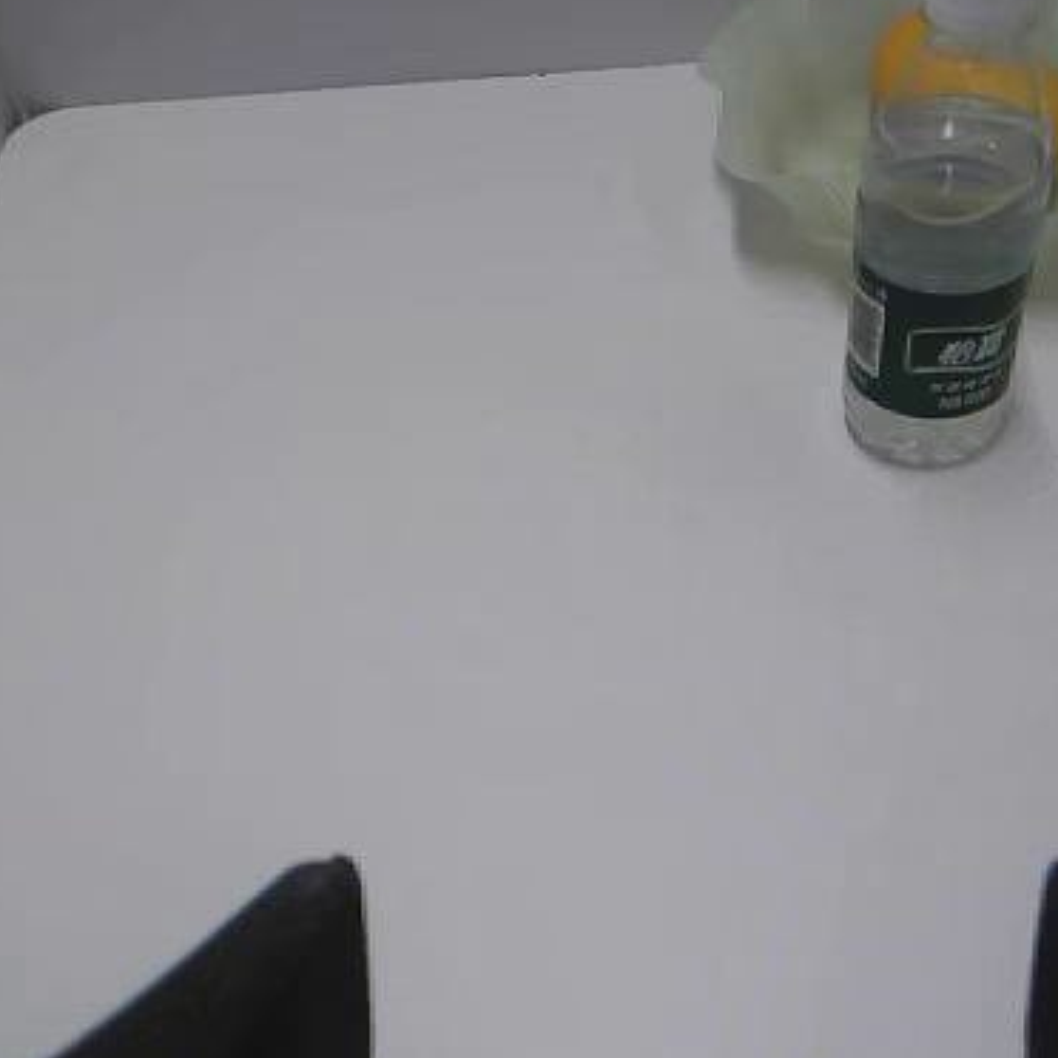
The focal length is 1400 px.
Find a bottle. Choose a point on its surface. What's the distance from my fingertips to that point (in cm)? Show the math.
Where the fingertips would meet: at (689, 955), depth: about 12.0 cm
Bottle: at (957, 180), depth: about 41.7 cm
Ahead = object depth - fingertip depth = 41.7 - 12.0 = 29.7 cm
Right of the fingertips: about 8.5 cm
Down from the fingertips: about -15.2 cm
Total distance = sqrt(ahead^2 + right^2 + down^2) = sqrt(29.7^2 + 8.5^2 + (-15.2)^2) = 34.4 cm
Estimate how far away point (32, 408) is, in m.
0.541
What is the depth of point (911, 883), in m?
0.386
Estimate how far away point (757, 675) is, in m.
0.438
